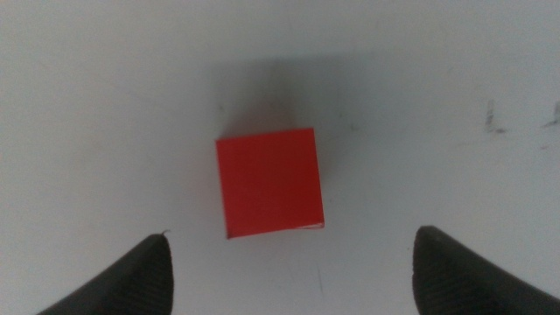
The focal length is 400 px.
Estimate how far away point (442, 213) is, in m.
0.257
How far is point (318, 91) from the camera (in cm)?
24.3
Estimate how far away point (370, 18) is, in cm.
24.4
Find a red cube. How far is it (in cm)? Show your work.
Location: (269, 183)
Opposite edges: (221, 188), (320, 176)
Size in pixels = √((320 − 221)² + (188 − 176)²) = 100 px
Actual size ≈ 5.0 cm
Depth = focal length × actual size / size in pixels = 400 × 5.0 / 100 = 20.0 cm
